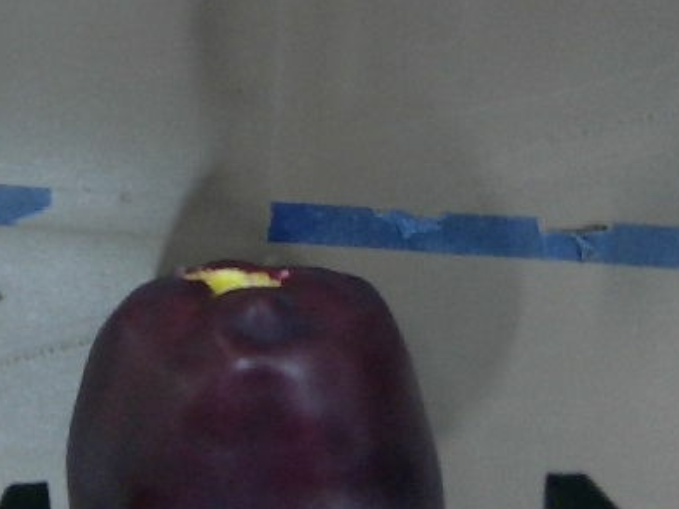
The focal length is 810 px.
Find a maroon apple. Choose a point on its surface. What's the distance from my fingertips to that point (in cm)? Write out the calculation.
Where the fingertips would meet: at (292, 495), depth: about 16.0 cm
Maroon apple: at (254, 478), depth: about 13.6 cm
Ahead = object depth - fingertip depth = 13.6 - 16.0 = -2.4 cm
Right of the fingertips: about -0.8 cm
Down from the fingertips: about -1.2 cm
Straight-line distance = sqrt(ahead^2 + right^2 + down^2) = sqrt((-2.4)^2 + (-0.8)^2 + (-1.2)^2) = 2.8 cm
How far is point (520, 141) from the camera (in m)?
0.172
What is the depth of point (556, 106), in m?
0.169
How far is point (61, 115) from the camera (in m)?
0.180
